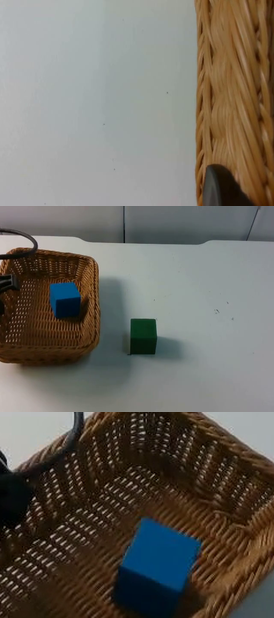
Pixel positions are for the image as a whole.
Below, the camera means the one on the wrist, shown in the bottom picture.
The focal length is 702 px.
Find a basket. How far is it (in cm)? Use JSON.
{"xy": [242, 474], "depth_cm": 61.3}
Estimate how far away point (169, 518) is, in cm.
64.0
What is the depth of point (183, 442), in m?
0.65
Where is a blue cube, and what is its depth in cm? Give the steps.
Position in the image: (157, 566)
Edge pixels: (136, 612), (173, 530)
Span in pixels = √((173 − 136)² + (612 − 530)²) = 90 px
Real span ≈ 7.3 cm
Depth = focal length × real span ÷ span in pixels = 702 × 7.3 ÷ 90 = 56.9 cm
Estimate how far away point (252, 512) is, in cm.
61.9
